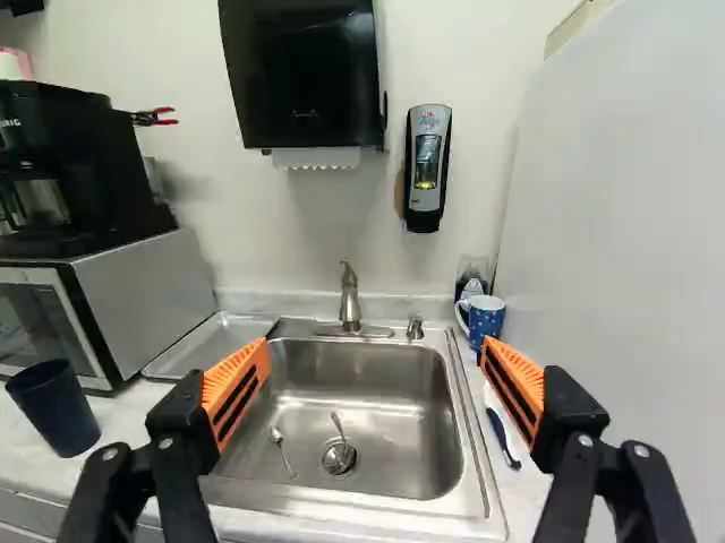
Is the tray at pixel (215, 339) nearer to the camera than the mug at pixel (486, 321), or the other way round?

mug

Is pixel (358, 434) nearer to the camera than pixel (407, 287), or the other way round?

pixel (358, 434)

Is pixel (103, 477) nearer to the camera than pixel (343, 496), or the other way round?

pixel (103, 477)

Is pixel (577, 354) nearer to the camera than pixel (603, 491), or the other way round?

pixel (603, 491)

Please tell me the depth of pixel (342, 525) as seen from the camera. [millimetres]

388

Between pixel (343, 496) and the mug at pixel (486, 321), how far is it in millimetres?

496

